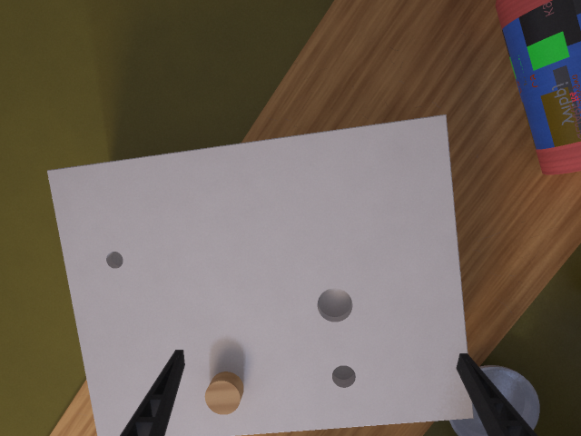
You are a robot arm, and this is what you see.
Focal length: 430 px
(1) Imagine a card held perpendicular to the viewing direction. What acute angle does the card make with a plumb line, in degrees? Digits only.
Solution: 82
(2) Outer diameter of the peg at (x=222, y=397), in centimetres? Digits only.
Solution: 2
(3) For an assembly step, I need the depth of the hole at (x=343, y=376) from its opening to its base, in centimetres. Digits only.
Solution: 1
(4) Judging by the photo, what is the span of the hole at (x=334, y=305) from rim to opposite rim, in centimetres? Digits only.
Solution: 2
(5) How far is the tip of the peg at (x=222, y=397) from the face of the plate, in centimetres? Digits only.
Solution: 1
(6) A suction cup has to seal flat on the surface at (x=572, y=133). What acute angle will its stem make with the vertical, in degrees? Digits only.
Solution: 46
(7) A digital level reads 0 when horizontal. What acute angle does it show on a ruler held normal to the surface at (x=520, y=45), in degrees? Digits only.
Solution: 14
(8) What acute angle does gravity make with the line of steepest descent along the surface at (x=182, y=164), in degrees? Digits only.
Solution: 90
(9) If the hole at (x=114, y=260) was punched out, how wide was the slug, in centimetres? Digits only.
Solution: 1
